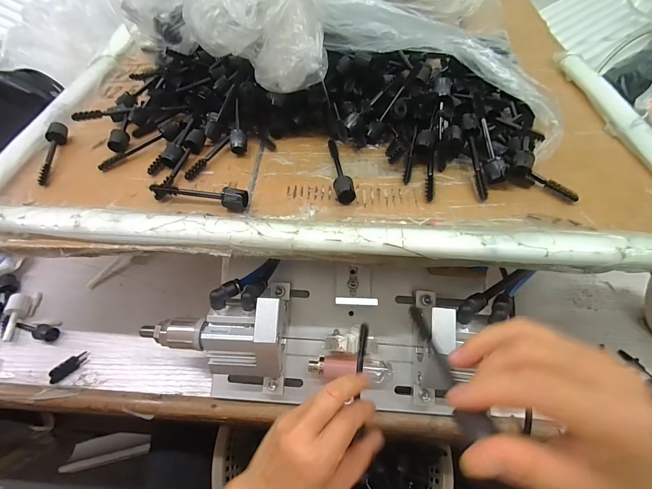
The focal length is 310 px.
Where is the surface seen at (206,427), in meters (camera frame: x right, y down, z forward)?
(-0.170, 0.260, 0.437)

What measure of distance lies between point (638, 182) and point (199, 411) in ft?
1.54

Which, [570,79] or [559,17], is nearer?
[570,79]

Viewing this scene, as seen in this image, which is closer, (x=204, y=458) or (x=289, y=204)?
(x=289, y=204)

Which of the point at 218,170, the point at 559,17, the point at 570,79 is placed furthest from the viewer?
the point at 559,17

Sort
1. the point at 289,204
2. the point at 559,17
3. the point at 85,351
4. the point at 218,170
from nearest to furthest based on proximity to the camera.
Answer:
the point at 289,204 → the point at 218,170 → the point at 85,351 → the point at 559,17

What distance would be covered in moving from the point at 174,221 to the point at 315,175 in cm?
13.2

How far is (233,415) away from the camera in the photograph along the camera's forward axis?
0.31 m

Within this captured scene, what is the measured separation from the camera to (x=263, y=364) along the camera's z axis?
29.2 cm

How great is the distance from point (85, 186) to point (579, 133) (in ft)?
1.68

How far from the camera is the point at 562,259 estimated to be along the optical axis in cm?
22.4

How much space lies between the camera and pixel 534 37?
468mm

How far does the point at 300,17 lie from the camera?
264mm

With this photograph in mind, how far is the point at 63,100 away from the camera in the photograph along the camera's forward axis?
1.220 ft

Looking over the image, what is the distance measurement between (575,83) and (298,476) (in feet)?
1.69

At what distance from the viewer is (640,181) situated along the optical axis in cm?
28.1

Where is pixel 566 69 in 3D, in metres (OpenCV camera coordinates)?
(0.311, -0.227, 0.399)

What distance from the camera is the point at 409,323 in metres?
0.32

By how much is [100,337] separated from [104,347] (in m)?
0.02

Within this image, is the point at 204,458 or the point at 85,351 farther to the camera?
the point at 204,458

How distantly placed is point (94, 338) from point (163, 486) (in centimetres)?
22.4

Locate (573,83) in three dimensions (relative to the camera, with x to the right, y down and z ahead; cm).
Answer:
(31.0, -20.1, 38.5)

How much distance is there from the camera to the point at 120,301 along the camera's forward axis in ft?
1.29
